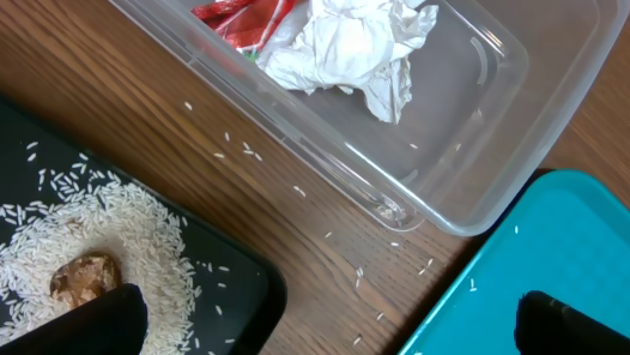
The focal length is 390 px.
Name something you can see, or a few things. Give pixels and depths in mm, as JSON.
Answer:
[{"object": "red wrapper", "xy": [266, 0], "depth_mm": 240}, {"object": "brown chunk", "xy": [83, 276], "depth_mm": 247}, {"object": "black tray", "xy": [212, 312], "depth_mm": 267}, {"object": "crumpled napkin", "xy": [356, 36], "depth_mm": 251}, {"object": "teal tray", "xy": [571, 264], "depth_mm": 306}]

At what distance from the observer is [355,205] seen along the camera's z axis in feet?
0.947

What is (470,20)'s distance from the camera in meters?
0.304

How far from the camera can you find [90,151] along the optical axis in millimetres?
264

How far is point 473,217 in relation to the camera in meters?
0.190

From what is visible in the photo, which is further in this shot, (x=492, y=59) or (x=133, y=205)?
(x=492, y=59)

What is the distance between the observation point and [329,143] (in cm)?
20.0

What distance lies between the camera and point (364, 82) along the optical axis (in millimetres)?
264

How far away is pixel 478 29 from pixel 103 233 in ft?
1.034

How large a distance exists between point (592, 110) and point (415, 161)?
0.177 meters

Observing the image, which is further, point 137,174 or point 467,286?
point 467,286

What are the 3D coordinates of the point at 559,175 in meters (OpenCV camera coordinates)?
(0.196, -0.001, 0.301)

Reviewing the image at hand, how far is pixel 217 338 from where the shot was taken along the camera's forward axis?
26.7 centimetres

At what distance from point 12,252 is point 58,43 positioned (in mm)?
141

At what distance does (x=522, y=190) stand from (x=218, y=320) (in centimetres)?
25.0

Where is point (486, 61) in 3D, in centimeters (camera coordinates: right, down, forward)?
(13.9, -9.3, 30.5)

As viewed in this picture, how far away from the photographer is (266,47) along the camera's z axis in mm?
259

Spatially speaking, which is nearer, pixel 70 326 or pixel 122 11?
pixel 70 326
